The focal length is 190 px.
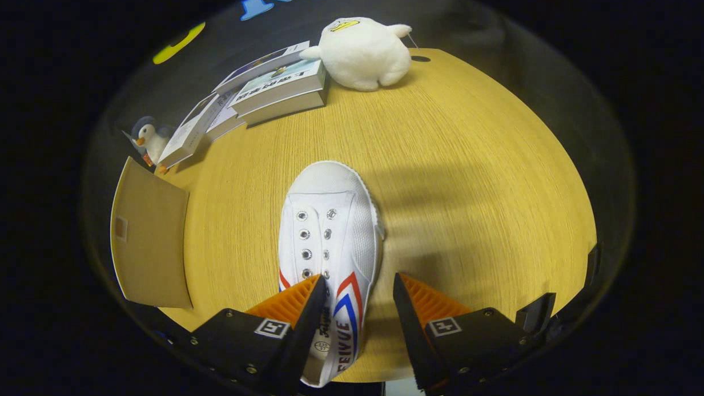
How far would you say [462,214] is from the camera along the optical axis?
16.4cm

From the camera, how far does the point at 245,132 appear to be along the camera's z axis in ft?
0.980

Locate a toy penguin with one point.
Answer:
(148, 138)

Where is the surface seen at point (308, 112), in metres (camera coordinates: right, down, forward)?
(-0.071, -0.159, 0.270)

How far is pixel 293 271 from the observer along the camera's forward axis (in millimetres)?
140

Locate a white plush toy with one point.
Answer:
[362,53]

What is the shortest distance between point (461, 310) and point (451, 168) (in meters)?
0.163

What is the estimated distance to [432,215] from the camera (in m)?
0.171

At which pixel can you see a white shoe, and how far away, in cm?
(330, 238), 14.4 cm

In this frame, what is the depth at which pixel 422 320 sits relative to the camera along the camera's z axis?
73 millimetres

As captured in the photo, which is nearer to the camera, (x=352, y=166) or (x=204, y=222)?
(x=352, y=166)

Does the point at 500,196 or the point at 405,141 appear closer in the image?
the point at 500,196

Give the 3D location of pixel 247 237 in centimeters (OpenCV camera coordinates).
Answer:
(-13.5, 5.7, 20.9)

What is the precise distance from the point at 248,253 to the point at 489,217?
28.4 cm

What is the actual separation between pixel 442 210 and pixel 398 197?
0.156 feet

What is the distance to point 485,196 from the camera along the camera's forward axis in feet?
0.539

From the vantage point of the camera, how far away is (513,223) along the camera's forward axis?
0.477 feet

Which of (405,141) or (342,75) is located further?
(342,75)

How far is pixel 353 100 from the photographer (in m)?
0.260

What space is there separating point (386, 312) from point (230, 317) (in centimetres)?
14.0
